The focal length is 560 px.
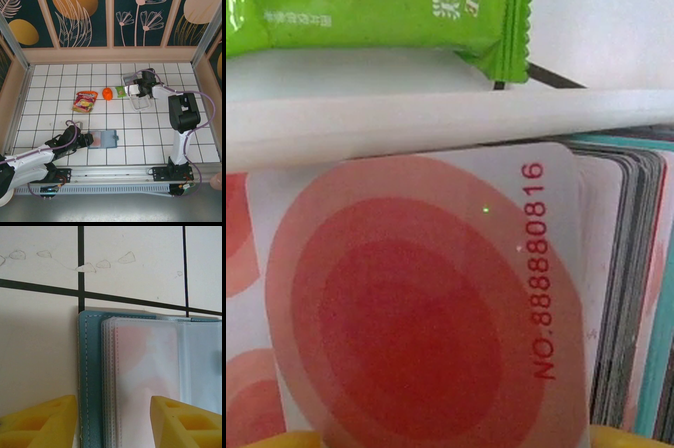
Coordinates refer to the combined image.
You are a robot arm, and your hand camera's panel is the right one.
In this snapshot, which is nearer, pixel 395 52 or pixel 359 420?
pixel 359 420

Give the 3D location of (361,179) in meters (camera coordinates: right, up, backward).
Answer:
(-0.012, 0.006, -0.075)

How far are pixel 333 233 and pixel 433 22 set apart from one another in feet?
0.187

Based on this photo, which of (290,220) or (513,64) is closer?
(290,220)

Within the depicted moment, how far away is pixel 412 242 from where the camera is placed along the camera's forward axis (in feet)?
0.239

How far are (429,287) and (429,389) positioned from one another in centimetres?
1.5

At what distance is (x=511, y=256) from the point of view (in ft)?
0.220

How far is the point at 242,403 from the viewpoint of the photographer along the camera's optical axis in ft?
0.321

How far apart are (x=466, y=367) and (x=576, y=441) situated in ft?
0.054

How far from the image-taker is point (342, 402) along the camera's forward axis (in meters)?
0.083

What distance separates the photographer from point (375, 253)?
76 mm

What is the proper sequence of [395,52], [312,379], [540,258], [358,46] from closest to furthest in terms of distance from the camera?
[540,258]
[312,379]
[358,46]
[395,52]

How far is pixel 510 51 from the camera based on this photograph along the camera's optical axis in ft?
0.439

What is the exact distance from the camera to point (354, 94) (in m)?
0.122

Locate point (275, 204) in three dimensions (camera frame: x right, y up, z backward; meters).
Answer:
(-0.026, 0.003, -0.083)

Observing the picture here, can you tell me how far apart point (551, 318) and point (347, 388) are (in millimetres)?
35

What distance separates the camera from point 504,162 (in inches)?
2.59

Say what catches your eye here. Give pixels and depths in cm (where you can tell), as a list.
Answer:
- stacked cards [671, 290]
- red-circled credit card [419, 331]: 7.5 cm
